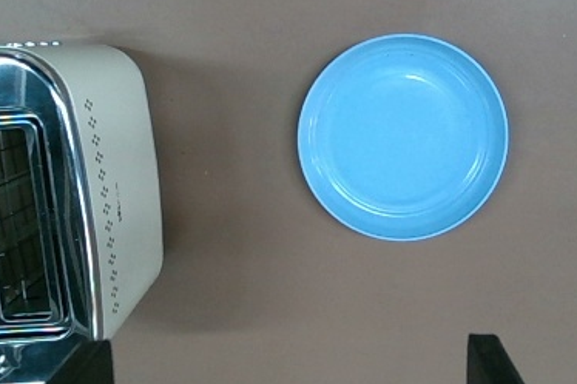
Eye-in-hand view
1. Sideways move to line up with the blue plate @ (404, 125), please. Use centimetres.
8.0 centimetres right.
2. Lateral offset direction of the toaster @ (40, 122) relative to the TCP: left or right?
Left.
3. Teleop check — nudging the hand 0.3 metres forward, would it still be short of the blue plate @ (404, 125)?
Yes.
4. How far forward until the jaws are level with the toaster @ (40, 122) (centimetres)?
24.2 centimetres.
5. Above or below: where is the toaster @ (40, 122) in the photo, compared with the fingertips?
Above.
